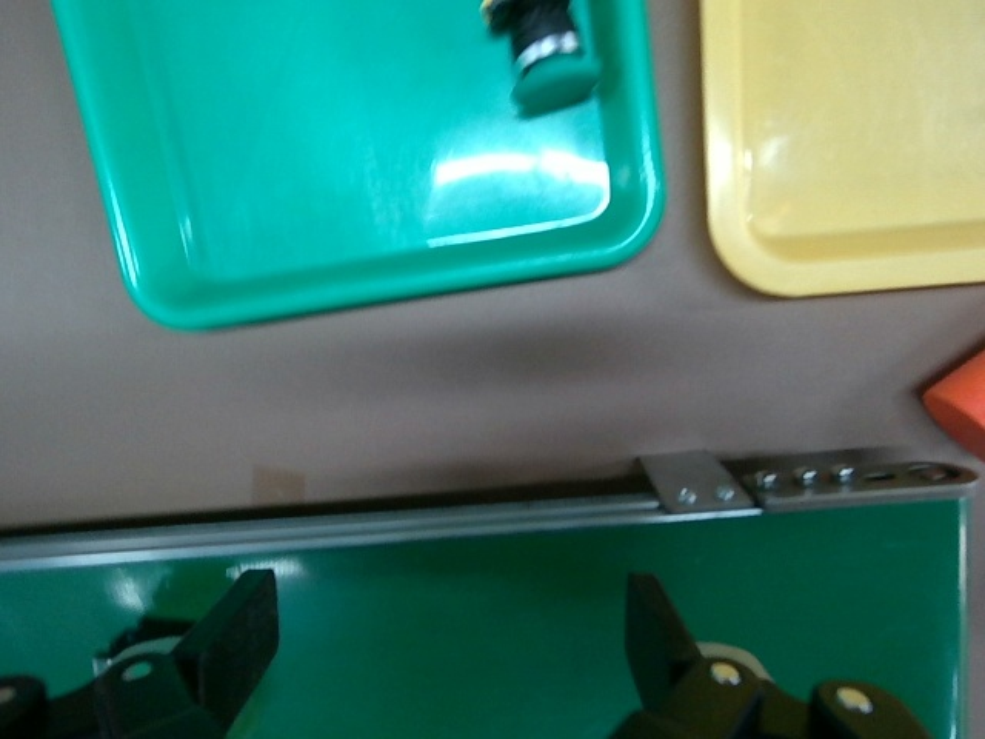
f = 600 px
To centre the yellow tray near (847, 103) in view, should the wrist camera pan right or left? Right.
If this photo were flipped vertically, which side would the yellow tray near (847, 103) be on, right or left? Right.
